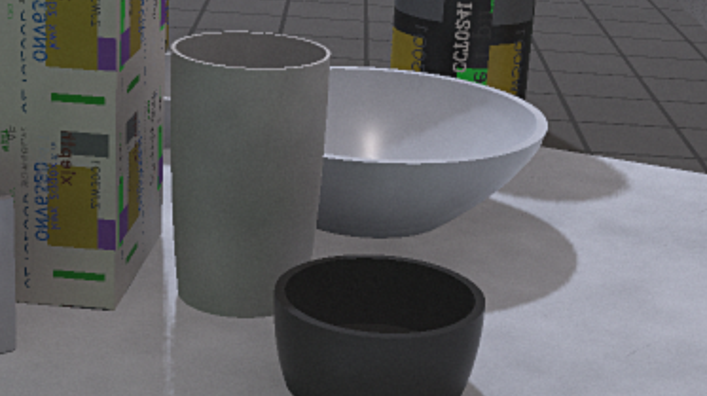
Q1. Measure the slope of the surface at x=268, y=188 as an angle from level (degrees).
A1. 88 deg

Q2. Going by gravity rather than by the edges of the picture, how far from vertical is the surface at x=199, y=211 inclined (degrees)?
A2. 3 deg

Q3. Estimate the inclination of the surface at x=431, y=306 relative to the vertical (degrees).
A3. 6 deg

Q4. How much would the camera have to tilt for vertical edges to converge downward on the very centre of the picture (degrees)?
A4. 71 deg

